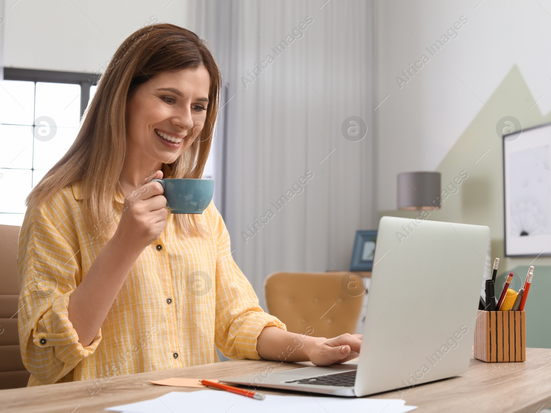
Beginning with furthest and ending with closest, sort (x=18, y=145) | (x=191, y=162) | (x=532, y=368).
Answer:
(x=18, y=145) → (x=191, y=162) → (x=532, y=368)

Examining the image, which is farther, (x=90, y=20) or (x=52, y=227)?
(x=90, y=20)

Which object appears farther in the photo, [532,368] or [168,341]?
[168,341]

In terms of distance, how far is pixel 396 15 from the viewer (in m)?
4.96

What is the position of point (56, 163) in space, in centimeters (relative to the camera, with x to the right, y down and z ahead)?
(-52, -10, 129)

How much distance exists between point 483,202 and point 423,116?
104cm

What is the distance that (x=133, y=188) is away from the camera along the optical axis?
1.34 m

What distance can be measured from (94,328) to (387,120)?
4322 millimetres

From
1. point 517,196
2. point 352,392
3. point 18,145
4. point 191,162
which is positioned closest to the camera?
point 352,392

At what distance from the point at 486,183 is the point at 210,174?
7.24 ft

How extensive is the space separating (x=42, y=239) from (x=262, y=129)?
3.76 meters

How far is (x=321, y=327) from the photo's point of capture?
266cm

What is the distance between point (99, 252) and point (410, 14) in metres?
4.34

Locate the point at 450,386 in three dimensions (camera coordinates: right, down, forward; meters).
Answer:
(0.26, 0.26, 0.79)

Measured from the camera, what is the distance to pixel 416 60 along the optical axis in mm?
4618

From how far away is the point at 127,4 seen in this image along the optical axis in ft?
15.0

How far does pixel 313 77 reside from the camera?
4.92 meters

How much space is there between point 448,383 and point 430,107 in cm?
392

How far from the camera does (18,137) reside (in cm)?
433

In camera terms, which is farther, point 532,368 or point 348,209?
point 348,209

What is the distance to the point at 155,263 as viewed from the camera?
1.22 m

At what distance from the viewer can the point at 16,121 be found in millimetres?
4329

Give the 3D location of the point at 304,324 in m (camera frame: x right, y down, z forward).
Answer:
(0.14, 0.59, 2.68)
